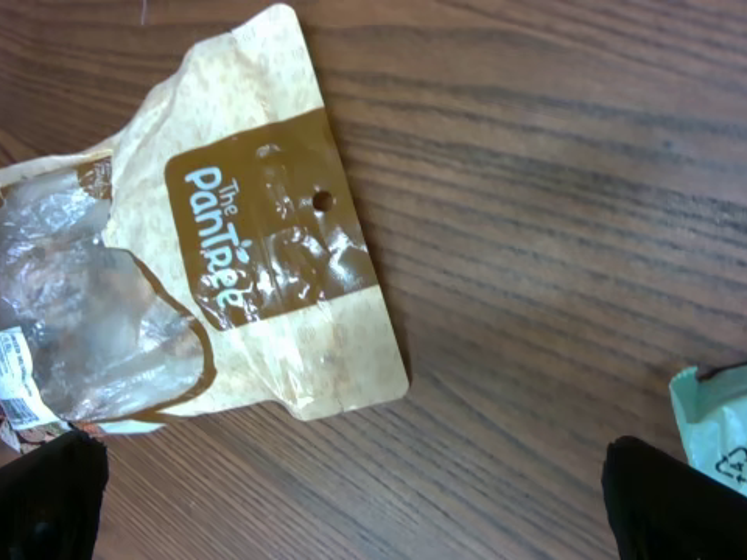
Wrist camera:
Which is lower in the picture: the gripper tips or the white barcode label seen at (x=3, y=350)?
the gripper tips
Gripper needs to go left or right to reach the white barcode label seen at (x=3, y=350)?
left
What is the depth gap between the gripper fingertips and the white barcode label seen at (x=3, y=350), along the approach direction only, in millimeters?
121 mm
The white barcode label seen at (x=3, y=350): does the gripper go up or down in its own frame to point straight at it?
down
